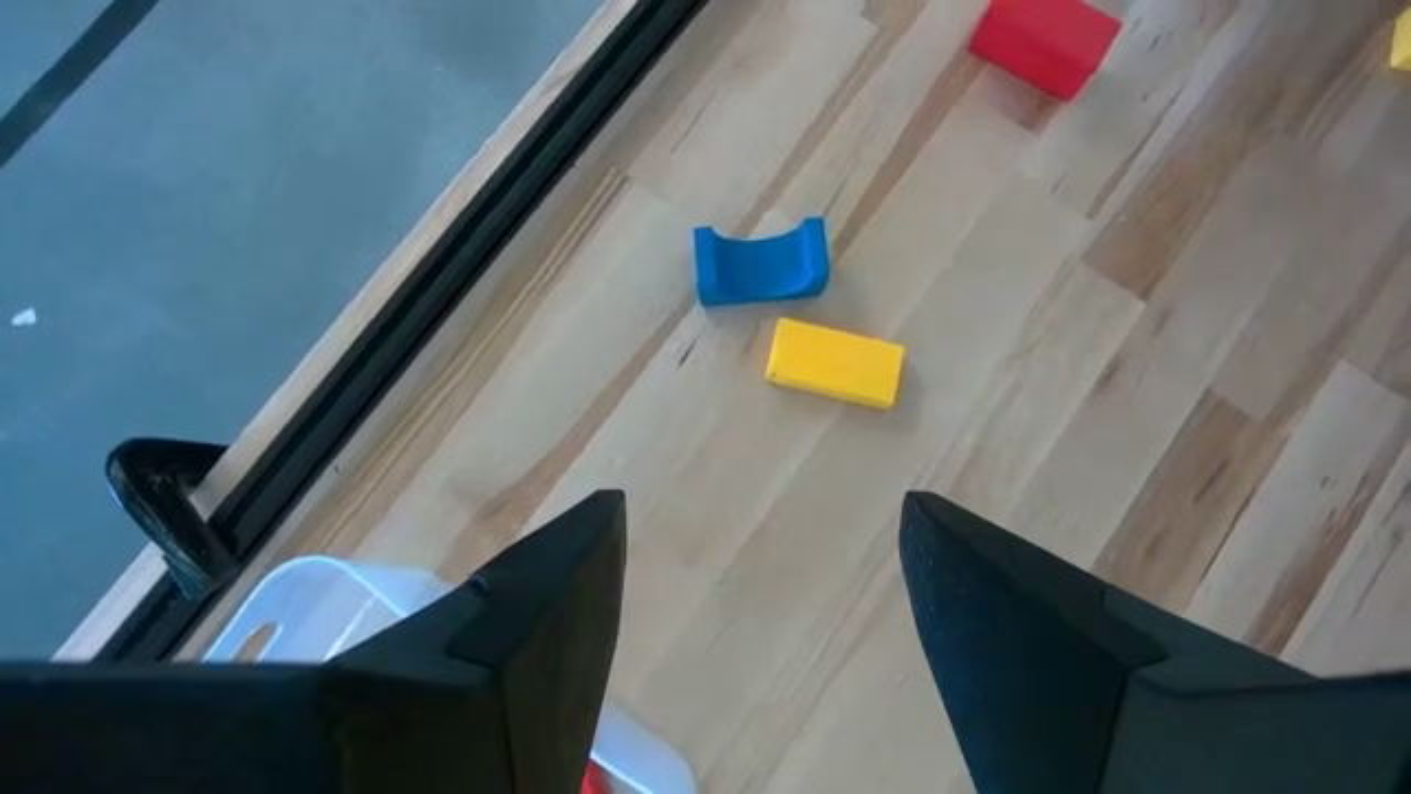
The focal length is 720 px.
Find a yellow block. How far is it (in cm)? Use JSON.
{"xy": [830, 362], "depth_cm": 33.4}
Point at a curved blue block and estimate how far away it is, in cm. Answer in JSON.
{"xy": [772, 267], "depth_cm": 34.7}
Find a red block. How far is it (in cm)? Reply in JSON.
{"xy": [1041, 36], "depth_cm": 34.2}
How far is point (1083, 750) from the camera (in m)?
0.066
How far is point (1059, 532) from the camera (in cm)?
33.3
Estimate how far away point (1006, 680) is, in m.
0.079
